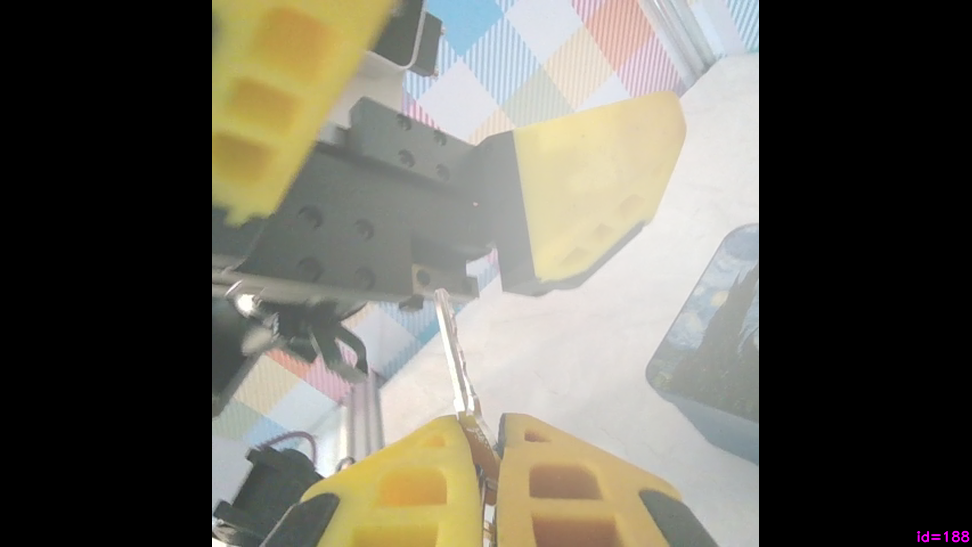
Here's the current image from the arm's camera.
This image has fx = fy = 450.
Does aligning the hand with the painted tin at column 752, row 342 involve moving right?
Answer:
yep
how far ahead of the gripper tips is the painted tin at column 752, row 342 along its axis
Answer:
126 millimetres
